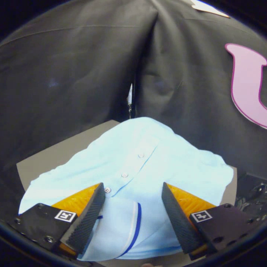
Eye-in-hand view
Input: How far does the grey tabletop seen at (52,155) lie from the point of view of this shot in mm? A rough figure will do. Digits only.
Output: 198
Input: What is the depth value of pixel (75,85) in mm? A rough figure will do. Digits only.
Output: 225
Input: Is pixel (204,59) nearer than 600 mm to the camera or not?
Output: Yes.
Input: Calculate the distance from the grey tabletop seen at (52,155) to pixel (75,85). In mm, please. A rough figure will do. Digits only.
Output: 174
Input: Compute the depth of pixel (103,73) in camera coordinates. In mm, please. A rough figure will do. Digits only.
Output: 251
